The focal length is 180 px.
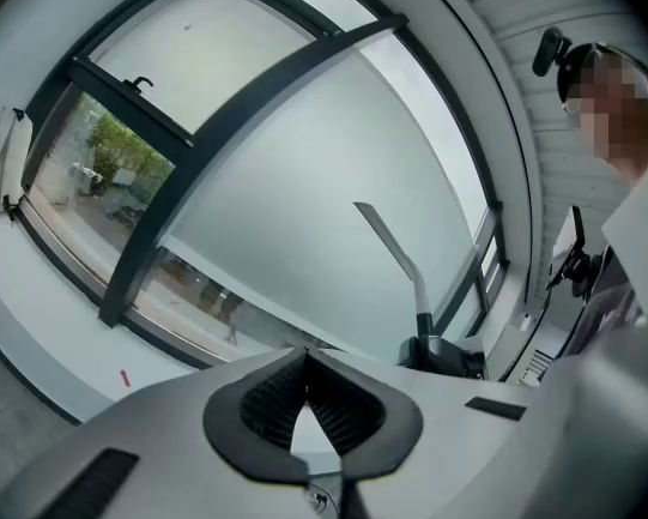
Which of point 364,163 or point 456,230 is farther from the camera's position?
point 456,230

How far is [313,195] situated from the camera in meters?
0.69

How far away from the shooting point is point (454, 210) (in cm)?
111.7

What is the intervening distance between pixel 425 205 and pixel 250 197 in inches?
37.03

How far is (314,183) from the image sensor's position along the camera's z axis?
2.243ft

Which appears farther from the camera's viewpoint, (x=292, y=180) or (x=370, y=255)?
(x=370, y=255)

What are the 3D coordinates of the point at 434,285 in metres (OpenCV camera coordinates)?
(0.788, 0.184, 1.198)

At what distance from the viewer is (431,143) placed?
3.072ft

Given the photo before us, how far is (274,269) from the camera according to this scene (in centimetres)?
69.8

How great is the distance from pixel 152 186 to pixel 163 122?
0.700 ft

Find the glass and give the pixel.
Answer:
(279,195)

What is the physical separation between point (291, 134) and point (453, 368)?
0.78m

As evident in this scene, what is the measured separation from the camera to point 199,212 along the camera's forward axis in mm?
529

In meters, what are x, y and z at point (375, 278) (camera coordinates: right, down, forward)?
(0.270, 0.099, 0.933)

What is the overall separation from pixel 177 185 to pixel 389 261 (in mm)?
972

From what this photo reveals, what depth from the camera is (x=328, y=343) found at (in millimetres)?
909

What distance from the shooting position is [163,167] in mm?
428

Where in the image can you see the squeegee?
[392, 245]
